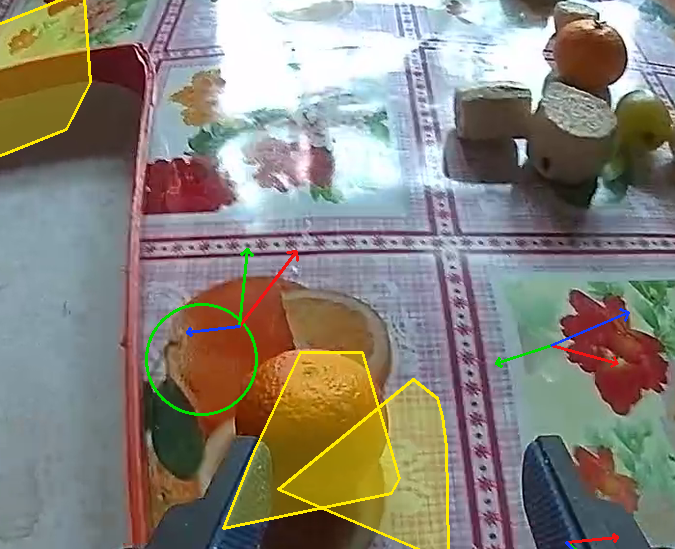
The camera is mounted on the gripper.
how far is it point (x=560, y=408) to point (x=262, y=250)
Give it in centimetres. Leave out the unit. 10.4
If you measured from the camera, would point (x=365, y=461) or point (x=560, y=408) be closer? point (x=365, y=461)
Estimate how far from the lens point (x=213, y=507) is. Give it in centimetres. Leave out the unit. 9.3
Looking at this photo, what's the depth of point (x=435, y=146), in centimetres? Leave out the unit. 22.3
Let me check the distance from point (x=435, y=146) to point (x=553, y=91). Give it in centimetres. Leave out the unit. 5.0
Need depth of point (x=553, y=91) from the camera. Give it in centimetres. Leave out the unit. 20.3
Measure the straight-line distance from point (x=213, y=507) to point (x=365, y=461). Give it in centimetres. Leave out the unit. 4.7
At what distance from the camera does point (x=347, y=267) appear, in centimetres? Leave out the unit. 18.7
